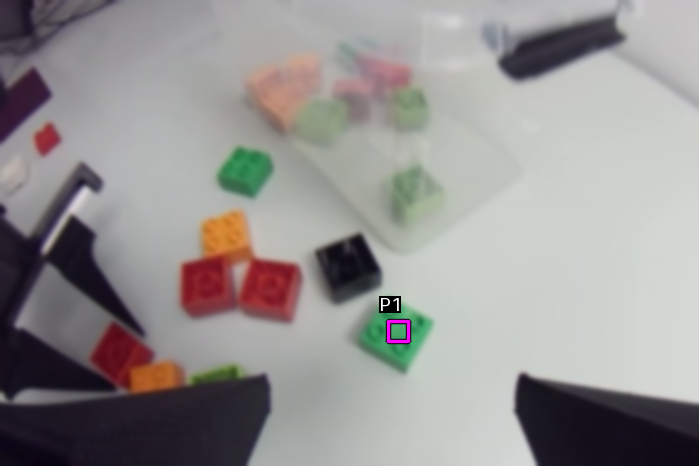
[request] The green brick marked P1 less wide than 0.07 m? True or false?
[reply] True
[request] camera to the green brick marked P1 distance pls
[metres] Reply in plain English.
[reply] The distance between the camera and the green brick marked P1 comes out to 0.227 m.
